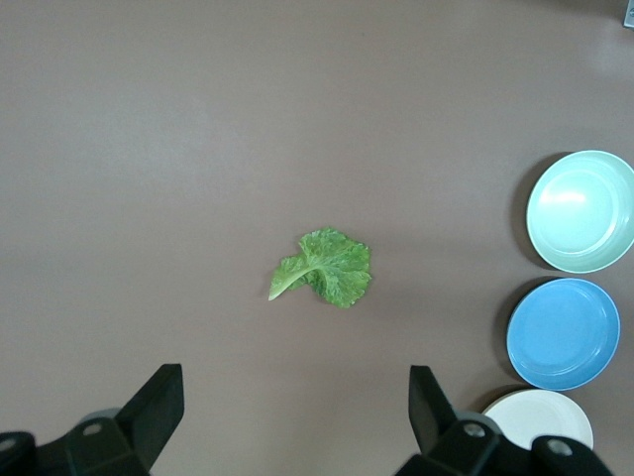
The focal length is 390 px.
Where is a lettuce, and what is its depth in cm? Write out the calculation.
Pixel: (326, 267)
Edge pixels: (280, 261), (370, 271)
Span in pixels = sqrt((370 - 280)^2 + (271 - 261)^2) = 91 px
Real span ≈ 14.4 cm
Distance = focal length * real span / span in pixels = 390 * 14.4 / 91 = 61.7 cm
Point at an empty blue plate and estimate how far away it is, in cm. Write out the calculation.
Pixel: (563, 332)
Edge pixels: (555, 389), (571, 278)
Span in pixels = sqrt((571 - 555)^2 + (389 - 278)^2) = 112 px
Real span ≈ 20.0 cm
Distance = focal length * real span / span in pixels = 390 * 20.0 / 112 = 69.6 cm
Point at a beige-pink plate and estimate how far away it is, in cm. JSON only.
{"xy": [540, 416], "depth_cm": 68.0}
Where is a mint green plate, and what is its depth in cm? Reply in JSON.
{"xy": [582, 210], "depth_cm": 63.6}
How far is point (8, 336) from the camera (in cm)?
60.6
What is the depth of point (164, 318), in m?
0.619
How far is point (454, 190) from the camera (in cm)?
62.3
